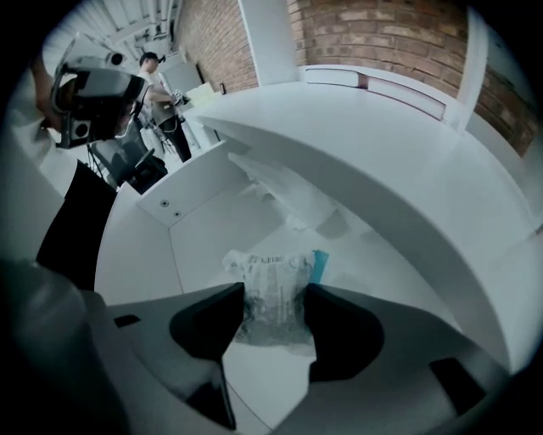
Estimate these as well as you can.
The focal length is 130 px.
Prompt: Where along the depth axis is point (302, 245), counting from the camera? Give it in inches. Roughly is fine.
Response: about 6 inches

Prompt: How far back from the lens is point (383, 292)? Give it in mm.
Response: about 95 millimeters

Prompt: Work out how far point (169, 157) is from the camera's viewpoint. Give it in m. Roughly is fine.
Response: about 1.73 meters

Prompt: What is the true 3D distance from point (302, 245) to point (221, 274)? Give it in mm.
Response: about 108 millimeters

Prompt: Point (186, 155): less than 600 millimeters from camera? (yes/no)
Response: no

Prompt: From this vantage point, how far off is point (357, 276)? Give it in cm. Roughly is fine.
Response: about 11 centimeters

